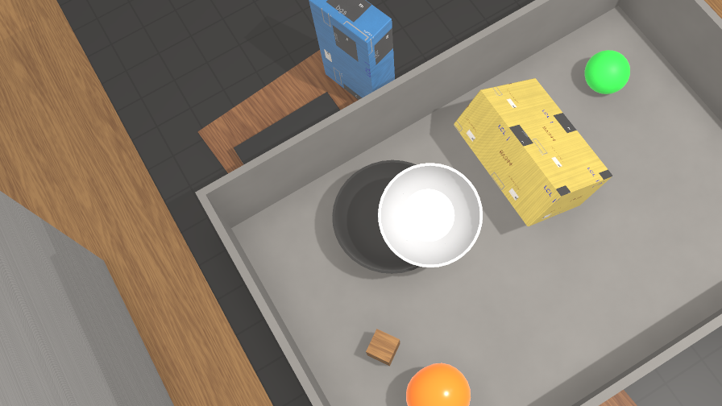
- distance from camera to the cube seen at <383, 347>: 81.2 cm.
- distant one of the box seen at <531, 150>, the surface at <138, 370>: The surface at <138, 370>.
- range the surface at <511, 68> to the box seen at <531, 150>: 19.1 cm.
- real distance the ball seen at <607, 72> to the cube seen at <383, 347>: 42.4 cm.
